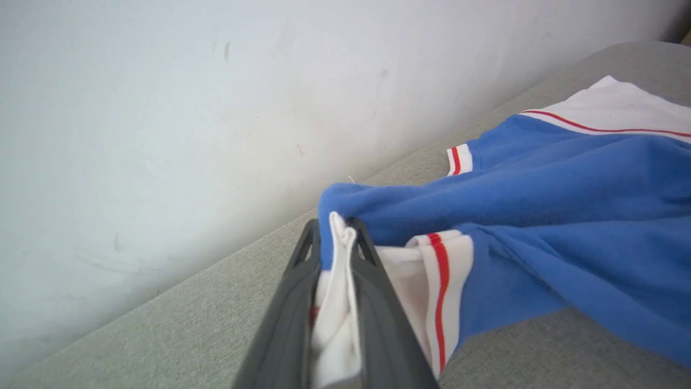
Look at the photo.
<question>Which is closer: the surface at (505, 353), the surface at (58, 156)?</question>
<answer>The surface at (505, 353).</answer>
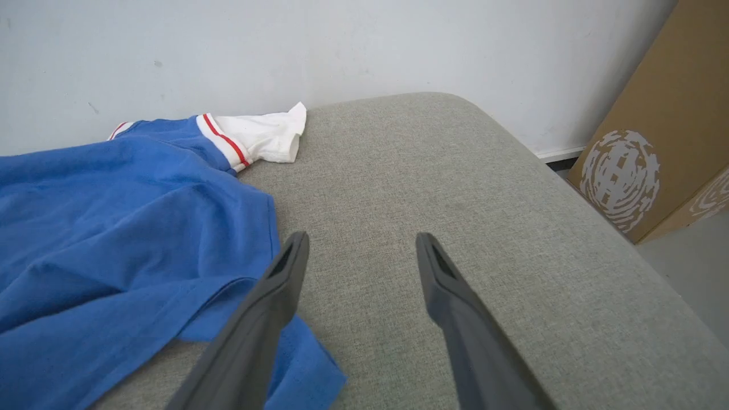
<question>Which is closer: the surface at (576, 278), the surface at (122, 245)?</question>
<answer>The surface at (122, 245).</answer>
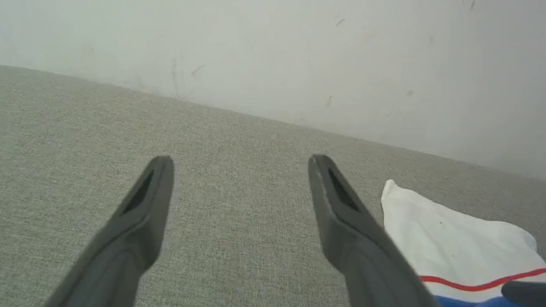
<question>Which is closer: the surface at (433, 238), the surface at (185, 82)?</question>
<answer>The surface at (433, 238).</answer>
